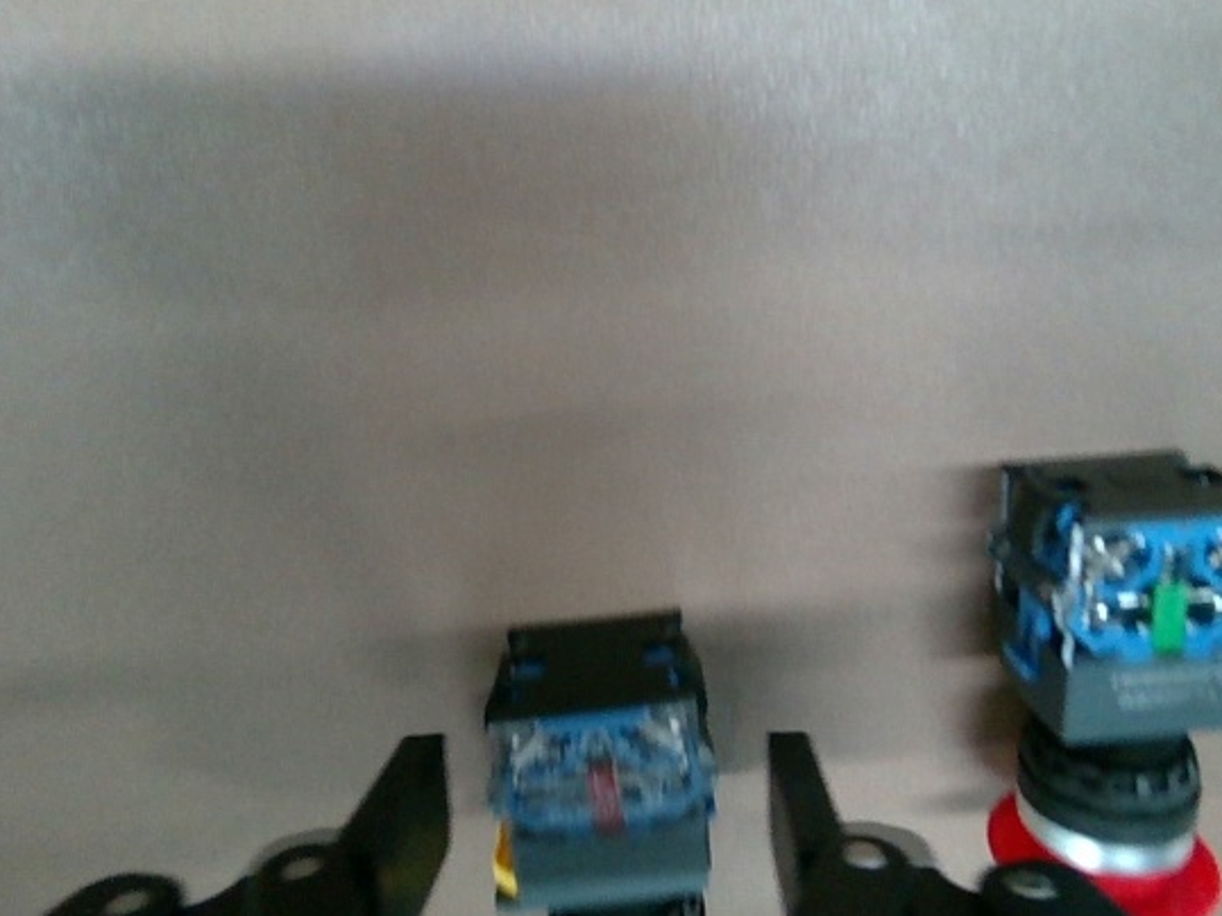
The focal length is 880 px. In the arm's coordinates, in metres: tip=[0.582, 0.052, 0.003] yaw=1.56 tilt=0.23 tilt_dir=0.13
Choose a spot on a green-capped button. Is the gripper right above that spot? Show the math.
Green-capped button: pixel (601, 781)
Spot straight below the gripper: (605, 771)
Offset right in the image ≈ 0.001 m
Offset up in the image ≈ 0.021 m
Image right, in the arm's axes = (cos(yaw), sin(yaw)) = (cos(1.56), sin(1.56)) = (0.011, 1.000)
Image up, in the arm's axes = (-sin(yaw), cos(yaw)) = (-1.000, 0.011)
Move = offset right × image right + offset up × image up = 0.001 × (0.011, 1.000) + 0.021 × (-1.000, 0.011) = (-0.021, 0.001) m
New position = tip + move = (0.582, 0.052) + (-0.021, 0.001) = (0.561, 0.053) m
Length of the move = √((-0.021)² + 0.001²) = 0.021 m
Lined up (within 0.02 m)? 0.021 ≥ 0.02, so no
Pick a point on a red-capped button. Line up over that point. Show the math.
Red-capped button: pixel (1134, 633)
Spot straight below the gripper: (605, 771)
Offset right in the image ≈ 0.081 m
Offset up in the image ≈ 0.042 m
Image right, in the arm's axes = (cos(yaw), sin(yaw)) = (cos(1.56), sin(1.56)) = (0.011, 1.000)
Image up, in the arm's axes = (-sin(yaw), cos(yaw)) = (-1.000, 0.011)
Move = offset right × image right + offset up × image up = 0.081 × (0.011, 1.000) + 0.042 × (-1.000, 0.011) = (-0.041, 0.081) m
New position = tip + move = (0.582, 0.052) + (-0.041, 0.081) = (0.541, 0.133) m
Length of the move = √((-0.041)² + 0.081²) = 0.091 m
Lined up already (within 0.02 m)? 0.091 ≥ 0.02, so no
